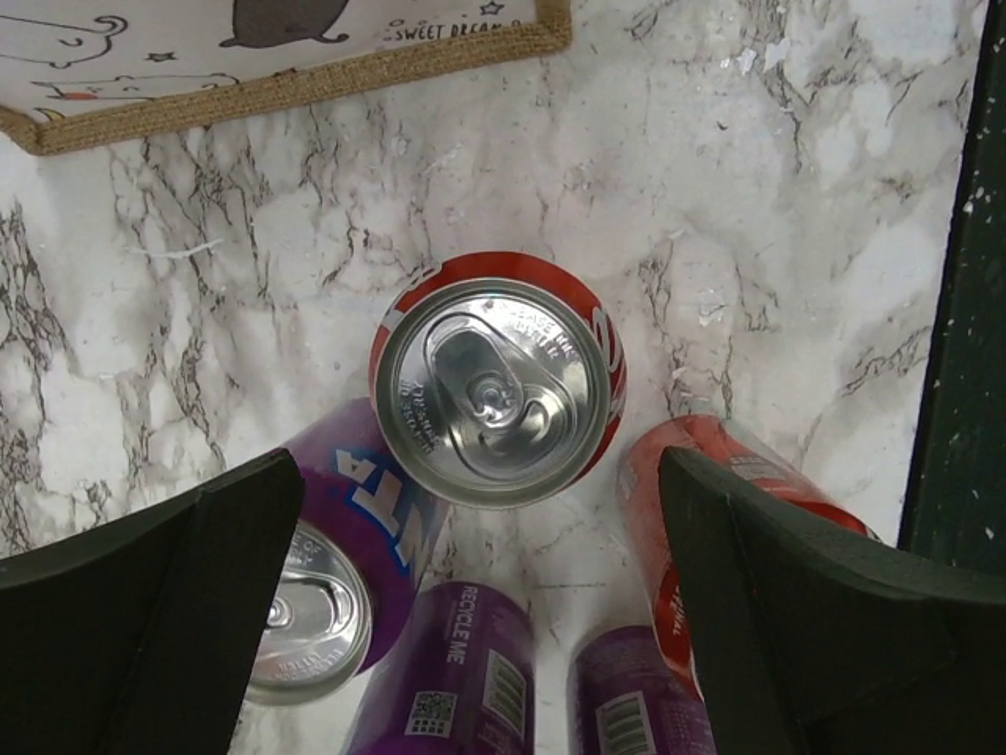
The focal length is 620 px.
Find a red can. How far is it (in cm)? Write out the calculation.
Location: (497, 360)
Opposite edges: (497, 252), (497, 507)
Apparent size = 507 − 252 = 255 px
True size ≈ 6.1 cm
Depth = focal length × true size ÷ apparent size = 620 × 6.1 ÷ 255 = 14.8 cm
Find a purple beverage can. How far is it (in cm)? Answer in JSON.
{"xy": [451, 692], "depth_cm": 19.7}
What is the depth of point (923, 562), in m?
0.079
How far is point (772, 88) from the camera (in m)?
0.230
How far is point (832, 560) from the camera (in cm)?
7.9
